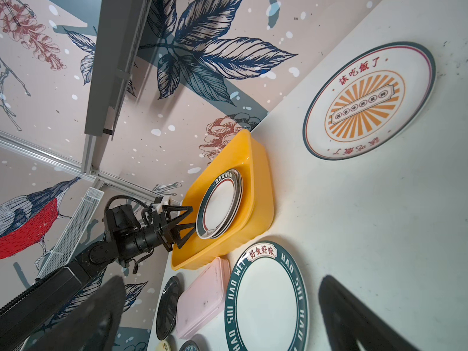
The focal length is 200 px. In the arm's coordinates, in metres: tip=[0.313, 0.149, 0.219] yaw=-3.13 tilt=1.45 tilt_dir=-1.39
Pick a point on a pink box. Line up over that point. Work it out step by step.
Pink box: at (200, 305)
Going straight down, the gripper lands at: (419, 346)
Offset right in the image ≈ -0.326 m
Offset up in the image ≈ 0.119 m
Image right, in the arm's axes = (cos(yaw), sin(yaw)) = (cos(-3.13), sin(-3.13)) = (-1.000, -0.012)
Image up, in the arm's axes = (-sin(yaw), cos(yaw)) = (0.012, -1.000)
Move = offset right × image right + offset up × image up = -0.326 × (-1.000, -0.012) + 0.119 × (0.012, -1.000) = (0.327, -0.115) m
Goal = tip + move = (0.313, 0.149) + (0.327, -0.115) = (0.640, 0.034) m
Distance to move = √(0.327² + (-0.115)²) = 0.347 m
Lined up to begin with (within 0.02 m)? 0.347 ≥ 0.02, so no
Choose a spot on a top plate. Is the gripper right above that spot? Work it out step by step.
Top plate: at (374, 95)
Going straight down, the gripper lands at: (419, 346)
Offset right in the image ≈ 0.128 m, after correcting for the viewing angle (in raw pixels, the point is left of the landing spot)
Offset up in the image ≈ 0.249 m
Image right, in the arm's axes = (cos(yaw), sin(yaw)) = (cos(-3.13), sin(-3.13)) = (-1.000, -0.012)
Image up, in the arm's axes = (-sin(yaw), cos(yaw)) = (0.012, -1.000)
Move = offset right × image right + offset up × image up = 0.128 × (-1.000, -0.012) + 0.249 × (0.012, -1.000) = (-0.125, -0.251) m
Goal = tip + move = (0.313, 0.149) + (-0.125, -0.251) = (0.188, -0.102) m
Distance to move = √((-0.125)² + (-0.251)²) = 0.280 m
Lined up (within 0.02 m)? 0.280 ≥ 0.02, so no
